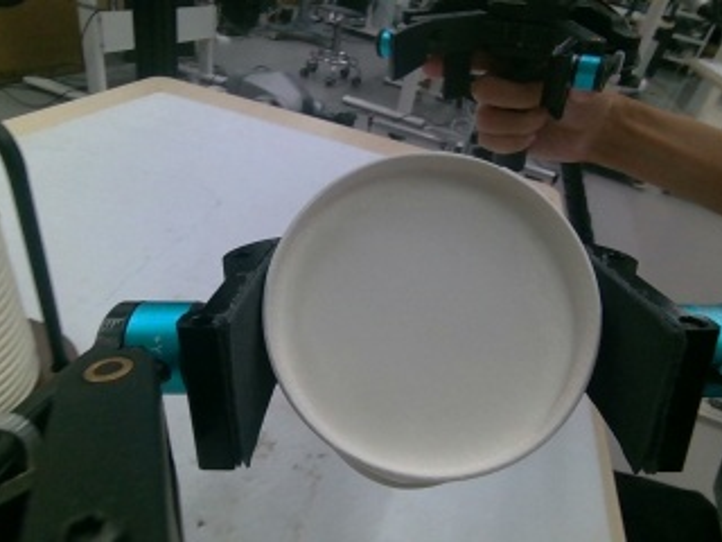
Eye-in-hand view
How far does point (127,150) lie from the point of view of this shot? In millimeters, please.
Answer:
463 millimetres
How far does the camera sit from point (32,118)? In millimeters, please.
Answer:
518 millimetres
Tell which is farther away: point (247,30) or point (375,495).
Answer:
point (247,30)
